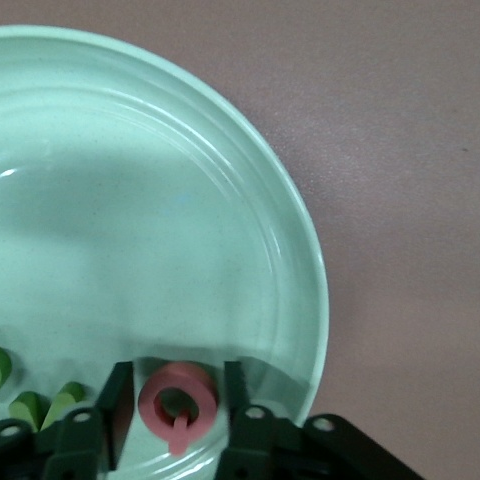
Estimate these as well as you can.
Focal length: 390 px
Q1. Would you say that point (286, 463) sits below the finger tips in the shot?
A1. yes

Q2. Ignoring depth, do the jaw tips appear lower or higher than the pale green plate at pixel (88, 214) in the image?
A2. lower

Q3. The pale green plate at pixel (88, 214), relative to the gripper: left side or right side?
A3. left

